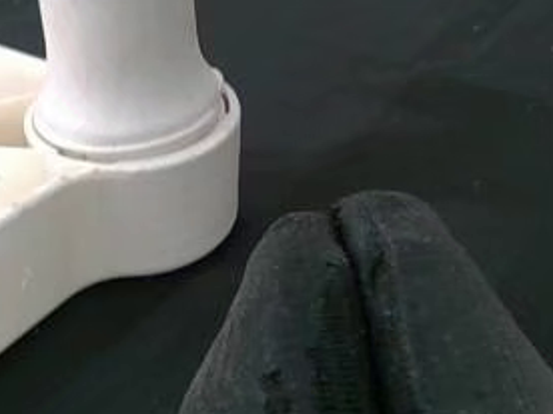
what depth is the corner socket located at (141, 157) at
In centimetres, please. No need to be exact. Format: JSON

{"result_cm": 23}

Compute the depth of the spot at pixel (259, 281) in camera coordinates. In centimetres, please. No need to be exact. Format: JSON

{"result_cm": 8}

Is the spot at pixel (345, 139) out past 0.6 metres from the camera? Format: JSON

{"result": false}

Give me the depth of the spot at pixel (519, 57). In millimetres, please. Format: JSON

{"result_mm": 373}

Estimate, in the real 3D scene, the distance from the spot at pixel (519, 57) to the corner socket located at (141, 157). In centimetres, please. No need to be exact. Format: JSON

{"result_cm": 22}

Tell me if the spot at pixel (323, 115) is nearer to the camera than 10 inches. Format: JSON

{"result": false}

